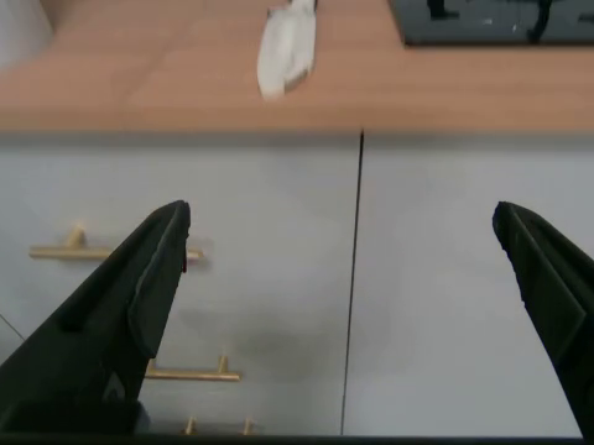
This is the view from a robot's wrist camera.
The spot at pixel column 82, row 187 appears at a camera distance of 13.6 in.
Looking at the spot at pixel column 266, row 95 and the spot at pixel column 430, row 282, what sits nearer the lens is the spot at pixel column 266, row 95.
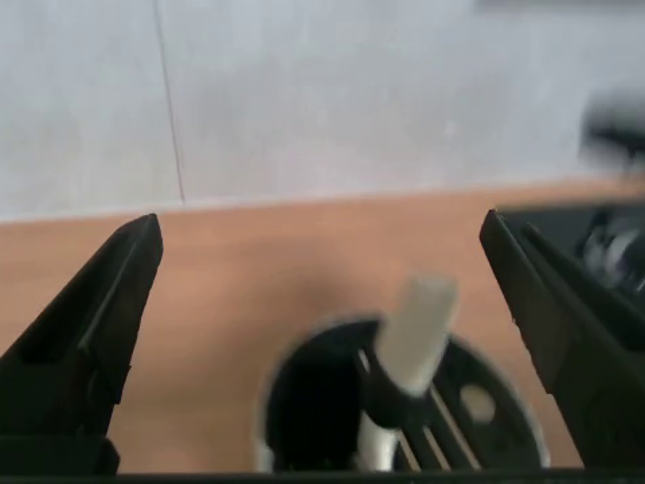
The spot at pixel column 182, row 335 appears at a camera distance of 19.4 in.
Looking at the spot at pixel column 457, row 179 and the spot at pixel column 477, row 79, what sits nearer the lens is the spot at pixel column 477, row 79.
